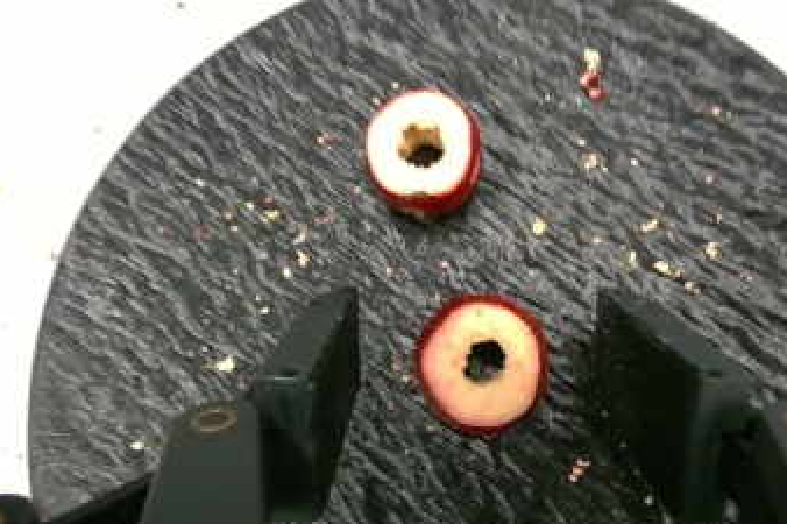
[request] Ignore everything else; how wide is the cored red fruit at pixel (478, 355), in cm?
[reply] 2.8 centimetres
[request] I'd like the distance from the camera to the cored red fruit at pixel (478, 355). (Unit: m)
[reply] 0.113 metres
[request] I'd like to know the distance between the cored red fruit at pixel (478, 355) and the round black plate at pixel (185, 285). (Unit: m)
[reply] 0.084 metres
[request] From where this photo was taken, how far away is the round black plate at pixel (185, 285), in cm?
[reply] 14.0 centimetres
